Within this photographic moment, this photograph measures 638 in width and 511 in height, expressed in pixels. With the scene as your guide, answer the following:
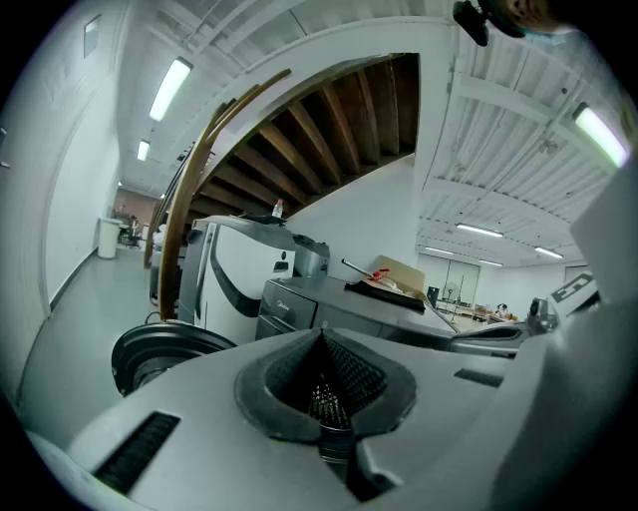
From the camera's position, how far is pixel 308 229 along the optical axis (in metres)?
2.015

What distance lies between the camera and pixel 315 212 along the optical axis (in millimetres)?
1984

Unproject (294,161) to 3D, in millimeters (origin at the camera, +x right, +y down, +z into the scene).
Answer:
(-244, -907, 1307)

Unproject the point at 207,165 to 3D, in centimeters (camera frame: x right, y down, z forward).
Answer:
(-104.5, -84.0, 109.1)

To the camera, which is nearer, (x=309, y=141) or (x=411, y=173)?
(x=309, y=141)

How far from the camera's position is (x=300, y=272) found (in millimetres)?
1401

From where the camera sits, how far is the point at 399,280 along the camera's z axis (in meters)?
1.499

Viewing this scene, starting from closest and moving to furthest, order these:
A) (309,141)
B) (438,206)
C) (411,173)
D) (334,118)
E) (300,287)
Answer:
(300,287) → (334,118) → (309,141) → (411,173) → (438,206)

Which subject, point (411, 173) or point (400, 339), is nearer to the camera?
point (400, 339)

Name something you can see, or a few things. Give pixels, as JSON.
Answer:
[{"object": "door", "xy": [160, 354]}]

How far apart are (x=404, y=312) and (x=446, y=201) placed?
10.569ft

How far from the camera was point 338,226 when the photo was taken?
6.136 feet

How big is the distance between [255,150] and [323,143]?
0.634 meters

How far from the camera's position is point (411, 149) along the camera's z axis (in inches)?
58.31

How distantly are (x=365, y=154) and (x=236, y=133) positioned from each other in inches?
52.95

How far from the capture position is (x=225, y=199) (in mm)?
1407

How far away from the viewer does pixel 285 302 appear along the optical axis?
418 millimetres

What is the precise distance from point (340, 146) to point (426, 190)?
169.3 cm
